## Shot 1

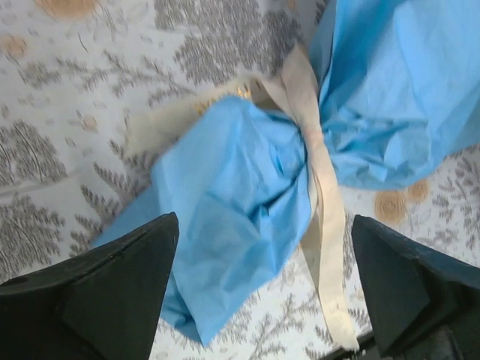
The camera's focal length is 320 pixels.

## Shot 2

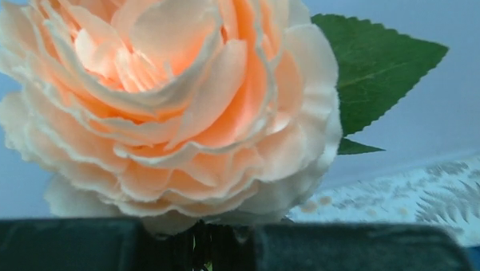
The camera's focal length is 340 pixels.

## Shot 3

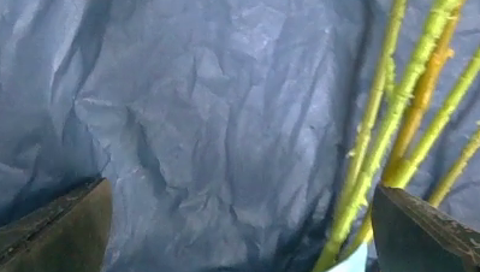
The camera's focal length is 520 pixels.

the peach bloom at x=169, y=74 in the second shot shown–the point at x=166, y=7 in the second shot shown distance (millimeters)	13
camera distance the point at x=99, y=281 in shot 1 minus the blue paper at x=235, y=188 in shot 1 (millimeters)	-124
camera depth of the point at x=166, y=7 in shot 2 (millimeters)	63
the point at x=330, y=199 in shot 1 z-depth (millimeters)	233
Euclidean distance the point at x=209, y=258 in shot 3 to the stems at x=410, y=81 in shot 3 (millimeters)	90
